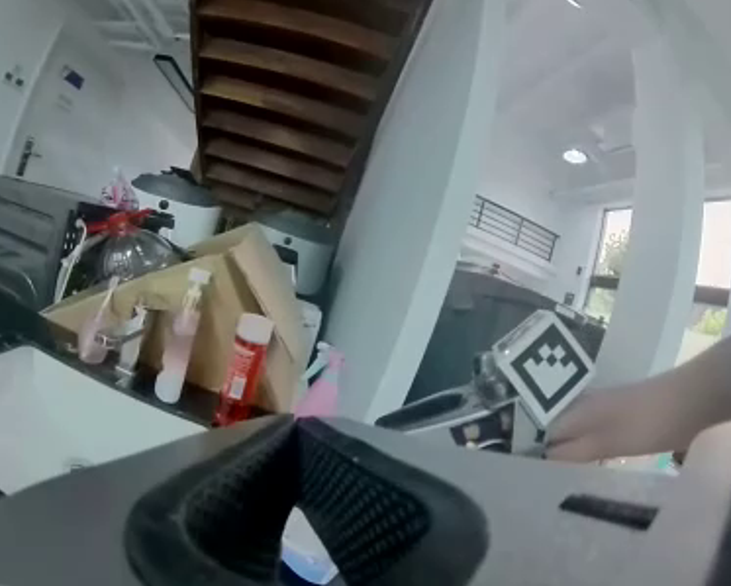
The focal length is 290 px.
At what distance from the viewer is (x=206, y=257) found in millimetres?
488

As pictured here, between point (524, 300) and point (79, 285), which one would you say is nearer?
point (79, 285)

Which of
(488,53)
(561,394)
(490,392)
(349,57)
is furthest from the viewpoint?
(349,57)

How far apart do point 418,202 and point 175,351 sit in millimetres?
918

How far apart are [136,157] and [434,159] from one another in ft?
12.073

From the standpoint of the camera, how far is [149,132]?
2797 millimetres

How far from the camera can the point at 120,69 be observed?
189.8 centimetres

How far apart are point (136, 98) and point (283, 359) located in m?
3.809

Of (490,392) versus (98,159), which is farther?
(98,159)

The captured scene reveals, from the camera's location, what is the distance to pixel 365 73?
160.0cm

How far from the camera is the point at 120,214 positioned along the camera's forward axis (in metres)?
0.678

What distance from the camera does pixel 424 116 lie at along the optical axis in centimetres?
126.8

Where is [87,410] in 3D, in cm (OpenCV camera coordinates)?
(-52.9, 24.9, 40.0)

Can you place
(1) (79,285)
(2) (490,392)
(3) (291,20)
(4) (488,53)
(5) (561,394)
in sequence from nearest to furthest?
(5) (561,394) → (2) (490,392) → (1) (79,285) → (4) (488,53) → (3) (291,20)

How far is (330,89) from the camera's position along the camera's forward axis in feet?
5.291

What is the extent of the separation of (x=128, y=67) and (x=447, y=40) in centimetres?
324.0

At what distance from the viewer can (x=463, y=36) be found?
963 millimetres

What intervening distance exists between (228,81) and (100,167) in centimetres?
198.4

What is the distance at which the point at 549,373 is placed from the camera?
0.226 meters

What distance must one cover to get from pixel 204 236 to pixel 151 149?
9.263ft

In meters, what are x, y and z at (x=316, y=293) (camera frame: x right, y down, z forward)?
(-0.283, 0.001, 1.703)

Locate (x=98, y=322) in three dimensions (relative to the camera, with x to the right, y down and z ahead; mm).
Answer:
(-534, 70, 446)

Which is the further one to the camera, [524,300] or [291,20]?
[291,20]
